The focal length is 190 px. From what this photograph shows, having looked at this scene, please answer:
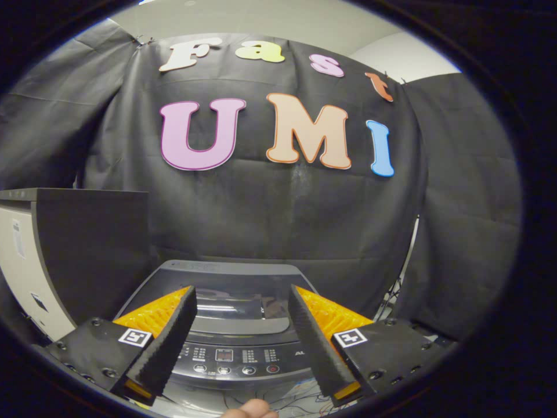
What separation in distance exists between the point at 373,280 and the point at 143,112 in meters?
0.988

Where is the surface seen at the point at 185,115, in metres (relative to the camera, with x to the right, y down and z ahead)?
(-0.248, -0.310, 0.428)

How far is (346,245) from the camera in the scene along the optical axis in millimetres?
535

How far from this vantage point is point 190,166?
44.2cm

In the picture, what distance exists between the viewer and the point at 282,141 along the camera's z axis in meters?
0.478

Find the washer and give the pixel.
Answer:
[233,325]

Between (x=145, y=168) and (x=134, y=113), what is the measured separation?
23.5cm

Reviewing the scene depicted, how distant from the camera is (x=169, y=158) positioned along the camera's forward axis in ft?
1.412

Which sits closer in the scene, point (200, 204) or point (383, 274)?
point (200, 204)

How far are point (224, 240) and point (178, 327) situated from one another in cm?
39.8

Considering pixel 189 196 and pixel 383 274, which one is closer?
pixel 189 196

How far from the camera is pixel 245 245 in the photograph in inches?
18.95

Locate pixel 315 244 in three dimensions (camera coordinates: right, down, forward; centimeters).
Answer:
(10.5, 11.2, 51.6)

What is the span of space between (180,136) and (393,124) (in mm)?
733

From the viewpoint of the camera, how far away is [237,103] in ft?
1.472

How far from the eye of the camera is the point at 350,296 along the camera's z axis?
0.554 m

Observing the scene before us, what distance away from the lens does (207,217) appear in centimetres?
45.8
